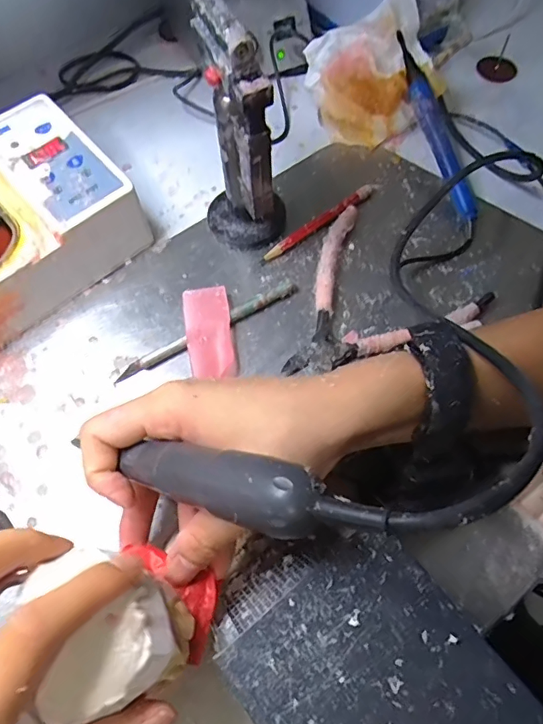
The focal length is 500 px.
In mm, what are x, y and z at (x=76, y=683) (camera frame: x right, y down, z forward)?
(-69, 113, 176)

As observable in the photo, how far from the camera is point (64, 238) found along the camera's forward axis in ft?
1.052

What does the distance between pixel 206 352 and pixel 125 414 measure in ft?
0.351

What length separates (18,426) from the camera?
12.42 inches

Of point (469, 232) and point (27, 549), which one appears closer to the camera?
point (27, 549)

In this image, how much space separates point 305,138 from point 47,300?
258mm

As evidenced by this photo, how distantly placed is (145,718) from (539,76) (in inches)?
23.19

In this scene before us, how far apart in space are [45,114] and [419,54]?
12.21 inches

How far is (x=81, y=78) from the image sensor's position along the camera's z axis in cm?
47.2

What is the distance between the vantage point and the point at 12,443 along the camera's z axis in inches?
12.22

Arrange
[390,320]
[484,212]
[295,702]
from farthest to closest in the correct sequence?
[484,212], [390,320], [295,702]

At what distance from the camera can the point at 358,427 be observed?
0.728ft

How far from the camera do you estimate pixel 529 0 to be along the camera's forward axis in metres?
0.510

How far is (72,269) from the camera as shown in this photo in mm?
344

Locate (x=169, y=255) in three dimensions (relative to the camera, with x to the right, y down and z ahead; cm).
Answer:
(-7.7, -8.1, 37.8)

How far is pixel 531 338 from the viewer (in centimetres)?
24.6

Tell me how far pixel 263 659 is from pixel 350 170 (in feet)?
1.199

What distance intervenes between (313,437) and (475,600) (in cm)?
14.0

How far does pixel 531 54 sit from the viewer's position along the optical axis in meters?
0.497

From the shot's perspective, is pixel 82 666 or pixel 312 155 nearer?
pixel 82 666

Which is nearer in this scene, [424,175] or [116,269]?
[116,269]

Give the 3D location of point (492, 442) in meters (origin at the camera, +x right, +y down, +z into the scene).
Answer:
(0.119, 0.044, 0.269)

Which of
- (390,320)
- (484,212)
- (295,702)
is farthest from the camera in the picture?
(484,212)
